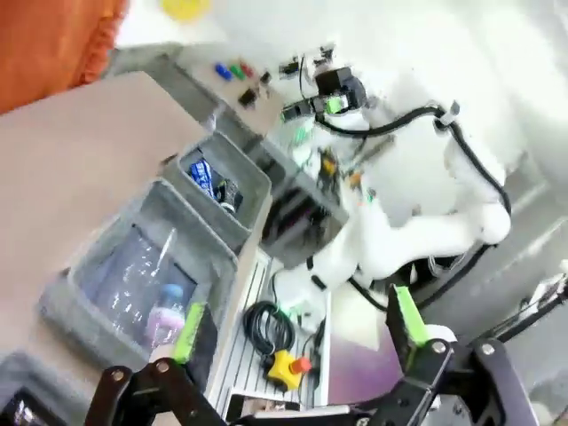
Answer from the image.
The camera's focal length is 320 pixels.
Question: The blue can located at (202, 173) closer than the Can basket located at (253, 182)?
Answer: Yes.

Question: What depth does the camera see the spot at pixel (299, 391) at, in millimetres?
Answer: 768 millimetres.

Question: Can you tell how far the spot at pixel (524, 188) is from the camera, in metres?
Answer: 2.857 metres.

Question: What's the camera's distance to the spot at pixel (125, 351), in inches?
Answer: 11.7 inches.

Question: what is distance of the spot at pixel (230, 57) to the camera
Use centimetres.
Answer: 306.9 centimetres.

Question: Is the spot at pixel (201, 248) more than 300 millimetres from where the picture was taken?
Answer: Yes.

